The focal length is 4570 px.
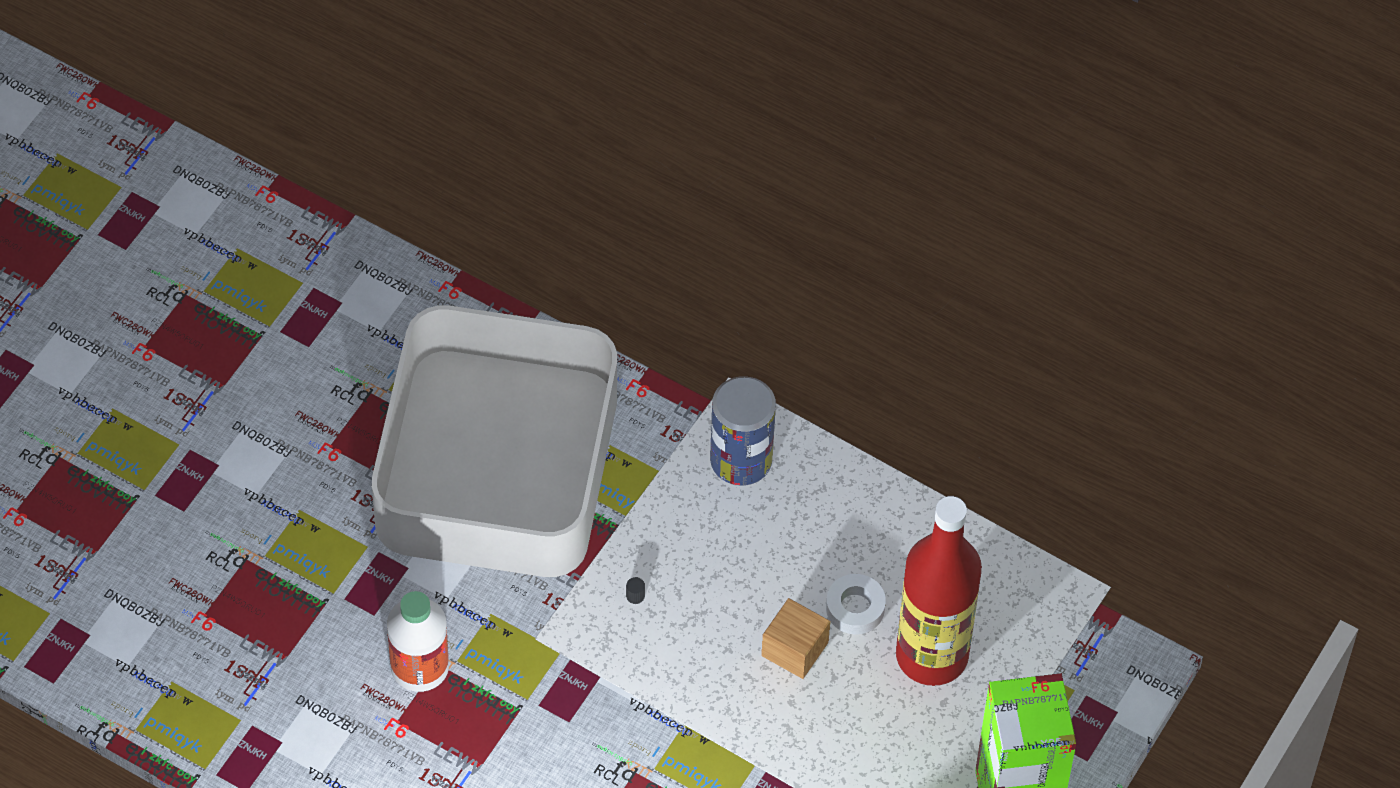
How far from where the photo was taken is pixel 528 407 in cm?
486.7

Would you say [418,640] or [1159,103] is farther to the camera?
[1159,103]

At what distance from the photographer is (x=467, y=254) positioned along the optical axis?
19.713 feet

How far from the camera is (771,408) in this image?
473.2 cm

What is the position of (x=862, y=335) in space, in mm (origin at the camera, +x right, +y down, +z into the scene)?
(212, -76, 5955)

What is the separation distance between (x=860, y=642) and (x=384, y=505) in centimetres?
51.2

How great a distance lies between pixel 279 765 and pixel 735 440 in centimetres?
57.7

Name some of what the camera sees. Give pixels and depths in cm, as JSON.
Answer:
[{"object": "box", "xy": [1026, 734], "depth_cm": 445.7}, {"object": "bottle", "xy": [939, 600], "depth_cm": 454.9}]

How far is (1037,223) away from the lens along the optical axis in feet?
19.848

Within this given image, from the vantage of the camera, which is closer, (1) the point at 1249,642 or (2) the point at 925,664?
(2) the point at 925,664

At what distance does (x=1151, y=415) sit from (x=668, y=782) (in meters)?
1.445

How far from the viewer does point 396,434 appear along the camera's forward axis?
4.821m

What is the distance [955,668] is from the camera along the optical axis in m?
4.688

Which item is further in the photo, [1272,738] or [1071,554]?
[1071,554]

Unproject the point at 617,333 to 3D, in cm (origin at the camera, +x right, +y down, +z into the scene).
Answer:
(-10.7, -7.9, 595.0)

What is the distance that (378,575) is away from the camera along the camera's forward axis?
15.625ft

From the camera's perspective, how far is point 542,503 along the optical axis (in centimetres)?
480.7

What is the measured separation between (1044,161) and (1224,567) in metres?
0.649
